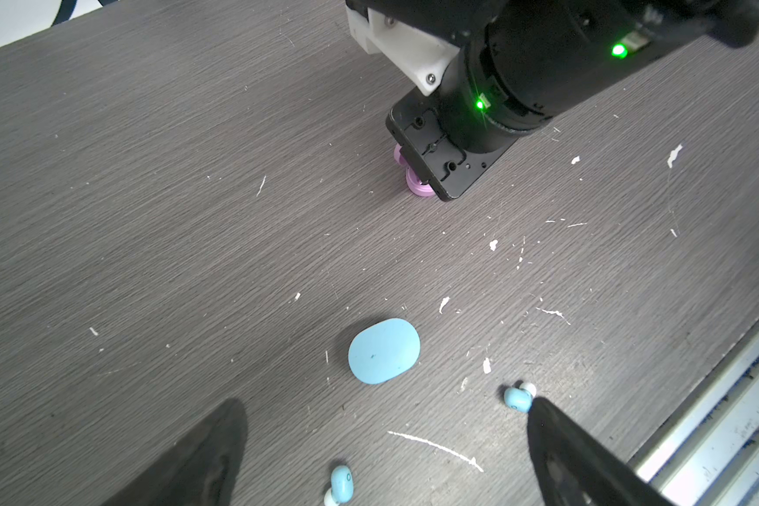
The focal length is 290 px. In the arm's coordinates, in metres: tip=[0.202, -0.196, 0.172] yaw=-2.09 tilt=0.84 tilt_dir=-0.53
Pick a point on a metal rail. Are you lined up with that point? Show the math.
Metal rail: at (724, 430)
Where the gripper would land, going straight down: (377, 389)
Error right in the picture ≈ 0.287 m
Error up in the picture ≈ -0.030 m
Picture right, in the arm's axes = (cos(yaw), sin(yaw)) = (cos(-2.09), sin(-2.09)) = (-0.496, -0.868)
Picture up, in the arm's axes = (-sin(yaw), cos(yaw)) = (0.868, -0.496)
Move = error right × picture right + error up × picture up = 0.287 × (-0.496, -0.868) + (-0.030) × (0.868, -0.496) = (-0.168, -0.234) m
New position = tip + move = (0.202, -0.196) + (-0.168, -0.234) = (0.034, -0.430) m
Length of the move = √((-0.168)² + (-0.234)²) = 0.288 m
Lined up (within 0.02 m)? 0.288 ≥ 0.02, so no
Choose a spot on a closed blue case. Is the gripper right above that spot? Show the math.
Closed blue case: at (383, 351)
Where the gripper would land, going straight down: (377, 389)
Error right in the picture ≈ 0.004 m
Error up in the picture ≈ 0.027 m
Picture right, in the arm's axes = (cos(yaw), sin(yaw)) = (cos(-2.09), sin(-2.09)) = (-0.496, -0.868)
Picture up, in the arm's axes = (-sin(yaw), cos(yaw)) = (0.868, -0.496)
Move = error right × picture right + error up × picture up = 0.004 × (-0.496, -0.868) + 0.027 × (0.868, -0.496) = (0.021, -0.017) m
New position = tip + move = (0.202, -0.196) + (0.021, -0.017) = (0.223, -0.213) m
Length of the move = √(0.021² + (-0.017)²) = 0.027 m
Lined up (within 0.02 m)? 0.027 ≥ 0.02, so no
